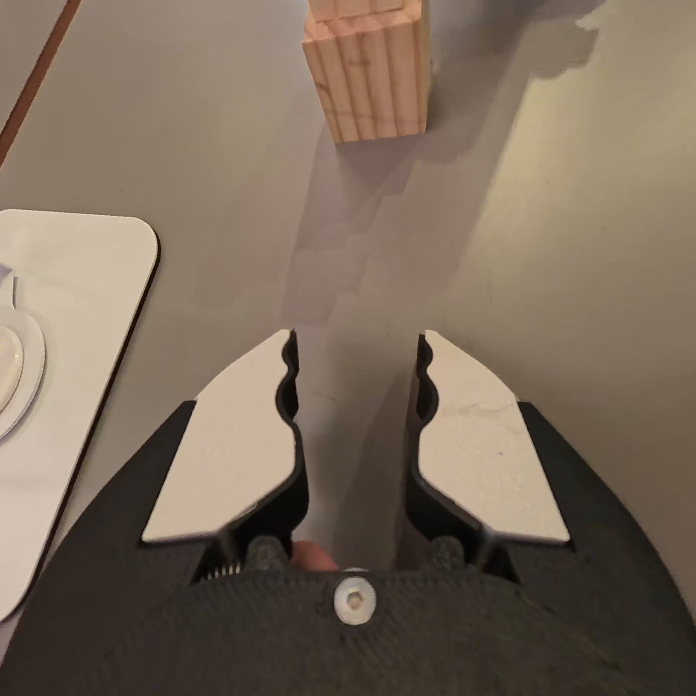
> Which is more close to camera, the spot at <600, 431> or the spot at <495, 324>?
the spot at <600, 431>
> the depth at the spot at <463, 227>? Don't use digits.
one hundred sixty-three millimetres
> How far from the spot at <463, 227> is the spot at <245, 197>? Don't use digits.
one hundred twenty-five millimetres
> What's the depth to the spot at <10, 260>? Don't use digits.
two hundred thirty-eight millimetres
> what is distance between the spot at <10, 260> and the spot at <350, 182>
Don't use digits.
two hundred thirty-two millimetres
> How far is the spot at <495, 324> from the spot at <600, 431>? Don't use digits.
fifty-six millimetres
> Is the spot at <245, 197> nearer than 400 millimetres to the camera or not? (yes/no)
yes
